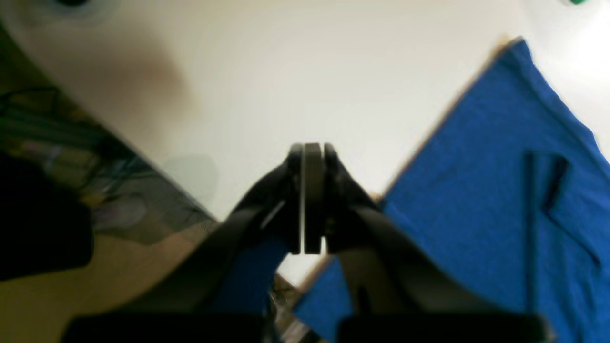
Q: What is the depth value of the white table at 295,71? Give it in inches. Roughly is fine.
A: 10 in, roughly.
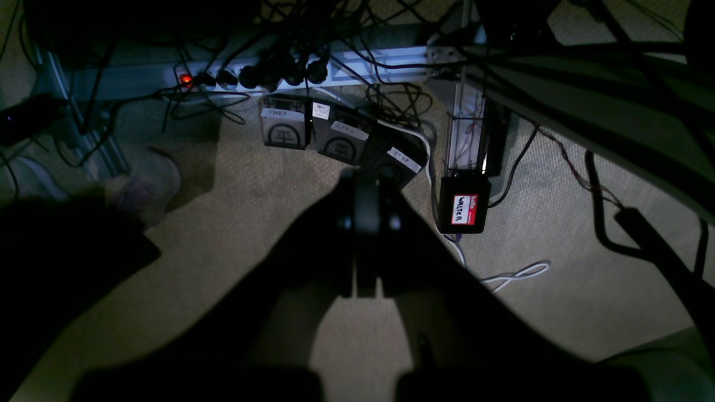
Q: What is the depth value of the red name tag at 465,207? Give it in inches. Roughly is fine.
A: 25 in, roughly.
